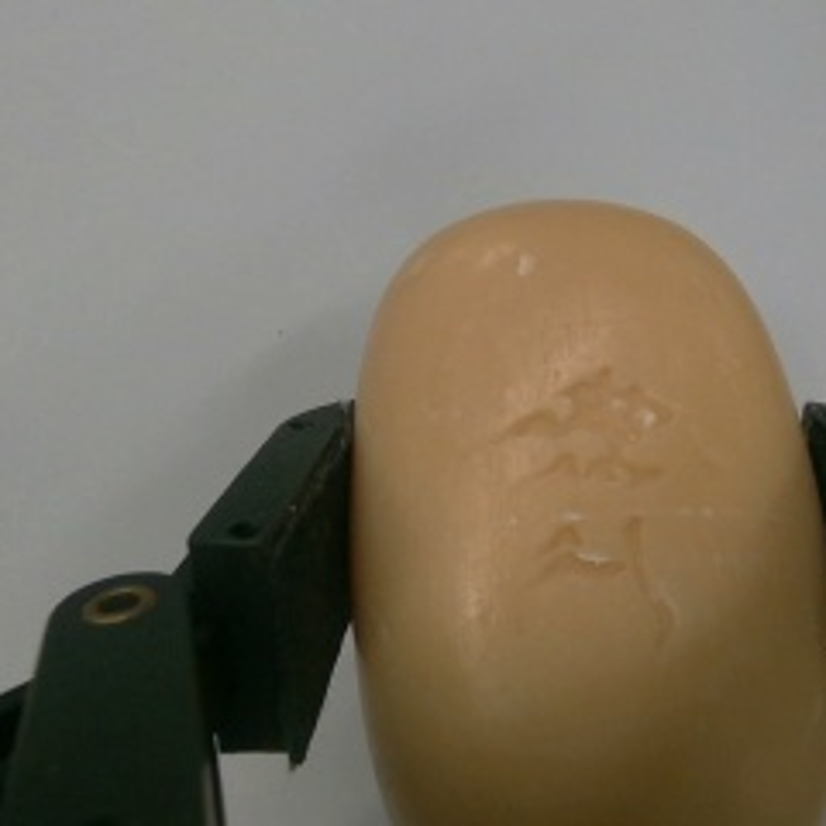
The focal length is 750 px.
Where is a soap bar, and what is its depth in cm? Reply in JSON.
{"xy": [597, 617], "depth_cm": 7.3}
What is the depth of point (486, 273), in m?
0.09
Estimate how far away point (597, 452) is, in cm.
7.9
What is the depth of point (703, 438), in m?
0.08
